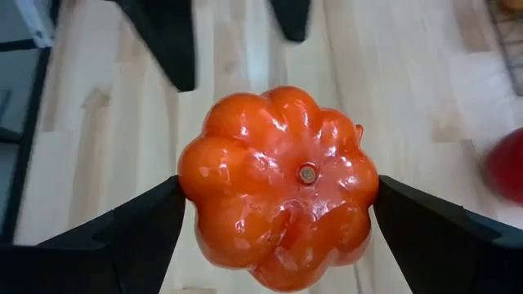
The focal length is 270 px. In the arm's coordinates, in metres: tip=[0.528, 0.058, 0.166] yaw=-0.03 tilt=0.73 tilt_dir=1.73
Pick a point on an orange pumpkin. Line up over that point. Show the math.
Orange pumpkin: pixel (279, 175)
Going straight down, the gripper lands at: (285, 190)
Gap right in the picture ≈ -0.001 m
Gap up in the picture ≈ 0.001 m
Picture right, in the arm's axes = (cos(yaw), sin(yaw)) = (cos(-0.03), sin(-0.03)) = (1.000, -0.030)
Picture up, in the arm's axes = (-sin(yaw), cos(yaw)) = (0.030, 1.000)
Move = gap right × picture right + gap up × picture up = -0.001 × (1.000, -0.030) + 0.001 × (0.030, 1.000) = (-0.001, 0.001) m
Target = tip + move = (0.528, 0.058) + (-0.001, 0.001) = (0.527, 0.059) m
Length of the move = √((-0.001)² + 0.001²) = 0.001 m
Lined up to begin with (within 0.02 m)? 0.001 < 0.02, so yes
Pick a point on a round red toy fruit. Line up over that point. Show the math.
Round red toy fruit: pixel (503, 162)
Going straight down, the gripper lands at: (285, 190)
Gap right in the picture ≈ 0.173 m
Gap up in the picture ≈ 0.041 m
Picture right, in the arm's axes = (cos(yaw), sin(yaw)) = (cos(-0.03), sin(-0.03)) = (1.000, -0.030)
Picture up, in the arm's axes = (-sin(yaw), cos(yaw)) = (0.030, 1.000)
Move = gap right × picture right + gap up × picture up = 0.173 × (1.000, -0.030) + 0.041 × (0.030, 1.000) = (0.174, 0.036) m
Target = tip + move = (0.528, 0.058) + (0.174, 0.036) = (0.702, 0.094) m
Length of the move = √(0.174² + 0.036²) = 0.178 m
Lined up to begin with (within 0.02 m)? 0.178 ≥ 0.02, so no
